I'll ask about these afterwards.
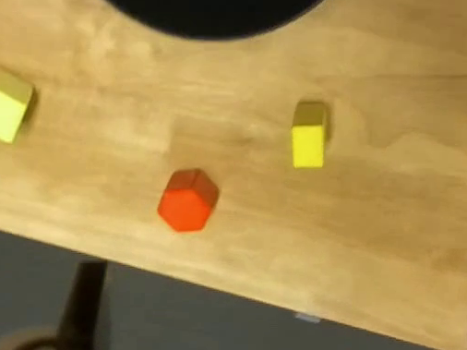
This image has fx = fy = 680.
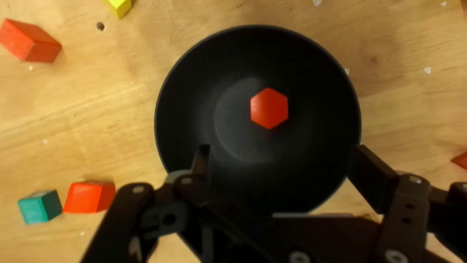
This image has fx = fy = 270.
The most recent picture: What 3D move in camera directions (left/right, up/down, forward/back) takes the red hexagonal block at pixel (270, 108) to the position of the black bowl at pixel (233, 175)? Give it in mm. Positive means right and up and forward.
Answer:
-33, -68, +40
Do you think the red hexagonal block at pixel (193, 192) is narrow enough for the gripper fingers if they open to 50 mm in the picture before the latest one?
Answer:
Yes
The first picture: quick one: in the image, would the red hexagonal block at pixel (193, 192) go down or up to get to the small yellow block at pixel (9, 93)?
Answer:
up
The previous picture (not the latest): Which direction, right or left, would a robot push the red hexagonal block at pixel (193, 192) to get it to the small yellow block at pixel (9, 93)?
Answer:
left
